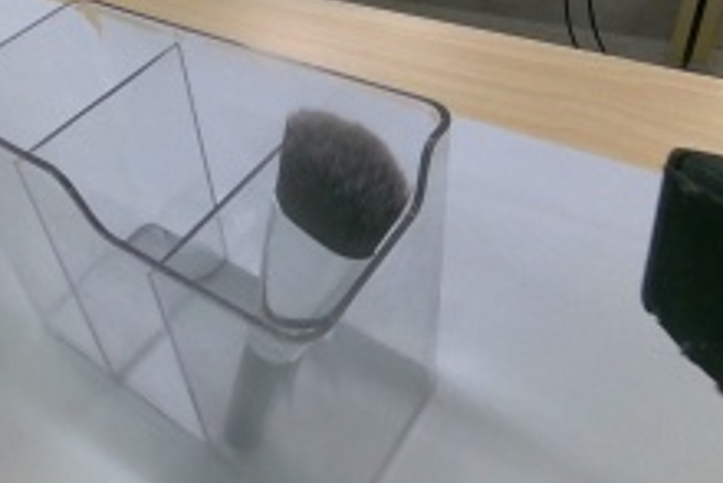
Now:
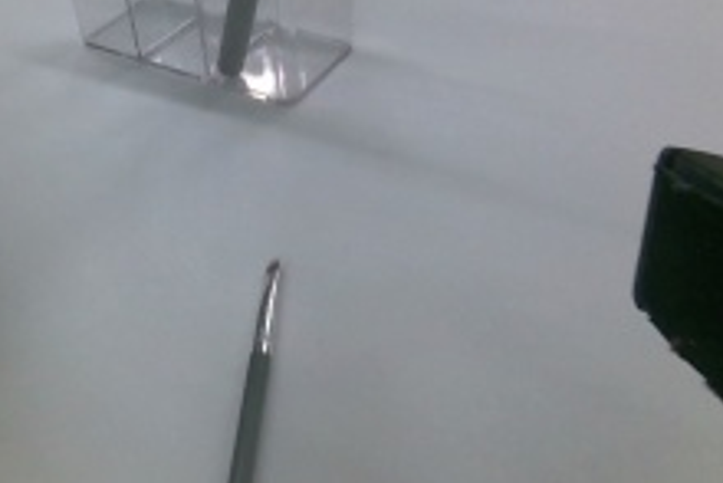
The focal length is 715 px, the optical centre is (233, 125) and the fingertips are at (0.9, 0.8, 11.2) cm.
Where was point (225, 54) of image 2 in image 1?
[232, 431]
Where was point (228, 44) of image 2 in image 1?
[236, 426]
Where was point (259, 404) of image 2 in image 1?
out of view
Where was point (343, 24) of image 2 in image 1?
[424, 340]
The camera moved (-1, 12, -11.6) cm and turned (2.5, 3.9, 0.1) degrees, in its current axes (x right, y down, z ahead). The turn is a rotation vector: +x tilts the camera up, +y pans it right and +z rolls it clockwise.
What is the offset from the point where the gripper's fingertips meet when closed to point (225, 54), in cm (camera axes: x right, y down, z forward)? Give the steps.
Match in image 1: (232, 431)
Lens distortion: small
Corrected for the turn = (232, 431) rotated by (-2.5, -3.9, -0.1) degrees = (183, 469)
Disparity in y = 469 - 54 = 415 px
Pixels from centre = 469 - 125 = 344 px
Depth = (focal length * move down - pixels from centre * move ahead) / disparity = (715 * 12 - 344 * (-11.6)) / 415 = (8580 - (-3990.4)) / 415 = 12570.4 / 415 = 30.3 cm
Right of the camera = (x - centre x) * depth / focal length = (225 - 233) * 30.3 / 715 = -0.3 cm
Down from the camera = (y - centre y) * depth / focal length = (54 - 125) * 30.3 / 715 = -3.0 cm
Offset = (right, down, depth) - fingertips = (-0.3, -3.0, 30.3) - (0.9, 0.8, 11.2) = (-1.2, -3.8, 19.1) cm
Between the fingers? no
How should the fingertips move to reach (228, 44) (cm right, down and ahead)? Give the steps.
Match in image 1: (236, 426)
Lens distortion: small
Corrected for the turn = (236, 426) rotated by (-2.5, -3.9, -0.1) degrees = (187, 464)
Disparity in y = 464 - 44 = 420 px
Pixels from centre = 464 - 125 = 339 px
Depth = (focal length * move down - pixels from centre * move ahead) / disparity = (715 * 12 - 339 * (-11.6)) / 420 = (8580 - (-3932.4)) / 420 = 12512.4 / 420 = 29.8 cm
Right of the camera = (x - centre x) * depth / focal length = (228 - 233) * 29.8 / 715 = -0.2 cm
Down from the camera = (y - centre y) * depth / focal length = (44 - 125) * 29.8 / 715 = -3.4 cm
Offset = (right, down, depth) - fingertips = (-0.2, -3.4, 29.8) - (0.9, 0.8, 11.2) = (-1.1, -4.2, 18.6) cm
Between the fingers? no
